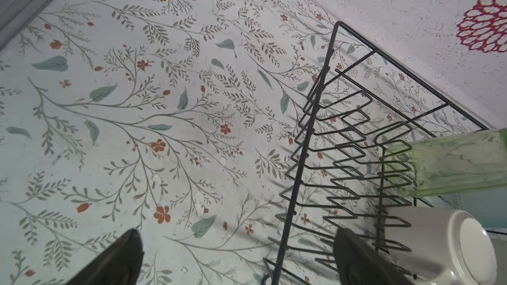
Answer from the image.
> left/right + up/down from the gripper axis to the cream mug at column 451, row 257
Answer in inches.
right: 9.4 in, down: 5.5 in
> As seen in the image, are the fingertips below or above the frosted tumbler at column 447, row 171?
below
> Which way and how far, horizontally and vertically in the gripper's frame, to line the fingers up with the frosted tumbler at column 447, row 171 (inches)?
right: 11.8 in, down: 4.0 in
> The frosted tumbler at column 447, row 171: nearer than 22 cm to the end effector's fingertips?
no
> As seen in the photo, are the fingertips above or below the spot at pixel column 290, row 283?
above
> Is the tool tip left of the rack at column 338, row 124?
yes
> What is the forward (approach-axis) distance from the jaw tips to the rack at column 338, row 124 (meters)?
0.266 m
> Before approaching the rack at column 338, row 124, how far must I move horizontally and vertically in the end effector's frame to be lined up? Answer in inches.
right: 7.1 in, down: 3.1 in
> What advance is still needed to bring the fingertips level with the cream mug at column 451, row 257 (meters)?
0.079 m
